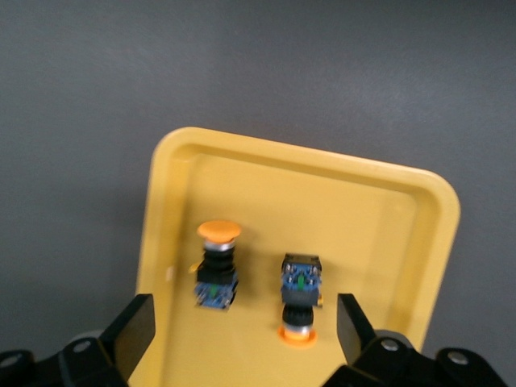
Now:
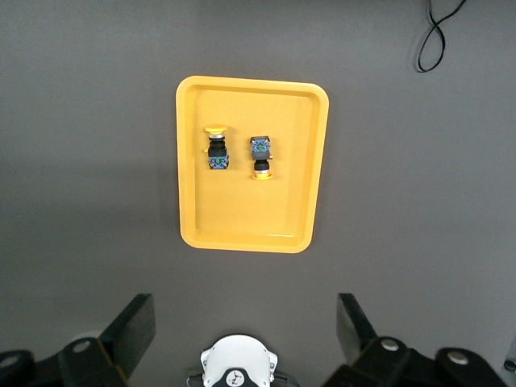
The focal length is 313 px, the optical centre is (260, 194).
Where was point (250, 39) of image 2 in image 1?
[310, 74]
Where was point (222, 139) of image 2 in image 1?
[229, 253]
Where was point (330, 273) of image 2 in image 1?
out of view
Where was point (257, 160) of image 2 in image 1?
[291, 304]
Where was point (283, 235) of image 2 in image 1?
out of view
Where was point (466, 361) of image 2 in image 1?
on the gripper
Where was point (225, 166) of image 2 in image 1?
[226, 304]
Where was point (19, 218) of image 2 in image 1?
out of view
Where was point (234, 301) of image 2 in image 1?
out of view
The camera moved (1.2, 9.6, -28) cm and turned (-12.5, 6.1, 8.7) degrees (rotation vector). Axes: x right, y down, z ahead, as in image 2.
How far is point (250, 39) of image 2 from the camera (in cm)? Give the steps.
Same point in image 1: (310, 74)
Lens distortion: small
Without the rotation = (310, 74) rotated by (12.5, -6.1, -8.7) degrees = (254, -16)
Shift in y = -16 - 39 = -55 px
Pixels from centre = -16 - 194 = -210 px
Depth = (focal length × move down - pixels from centre × move ahead) / shift = (313 × 9.6 - (-210) × (-28)) / (-55) = (3004.8 - 5880) / (-55) = -2875.2 / (-55) = 52.3 cm
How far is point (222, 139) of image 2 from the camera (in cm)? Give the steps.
Same point in image 1: (229, 253)
Lens distortion: small
Without the rotation = (229, 253) rotated by (12.5, -6.1, -8.7) degrees = (200, 191)
Shift in y = 191 - 139 = 52 px
Pixels from centre = 191 - 194 = -3 px
Depth = (focal length × move down - pixels from centre × move ahead) / shift = (313 × 9.6 - (-3) × (-28)) / 52 = (3004.8 - 84) / 52 = 2920.8 / 52 = 56.2 cm
